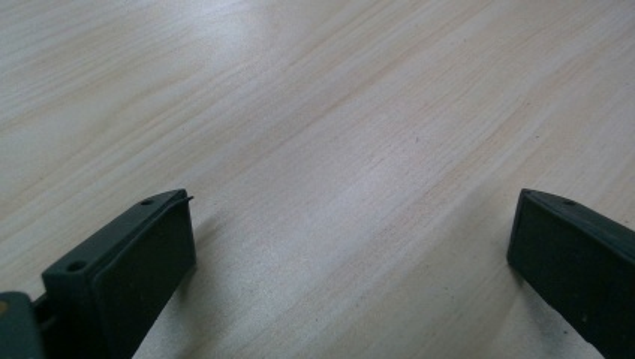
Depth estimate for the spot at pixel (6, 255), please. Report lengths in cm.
Around 10.2 cm.
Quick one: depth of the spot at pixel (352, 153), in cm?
Around 11.7 cm.
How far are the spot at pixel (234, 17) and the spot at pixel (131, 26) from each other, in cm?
Around 4.7 cm.
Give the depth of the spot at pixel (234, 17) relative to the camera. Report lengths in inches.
Around 5.9 in.
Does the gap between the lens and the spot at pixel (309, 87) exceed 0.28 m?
No.
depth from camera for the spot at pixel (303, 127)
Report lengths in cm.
Around 12.2 cm.
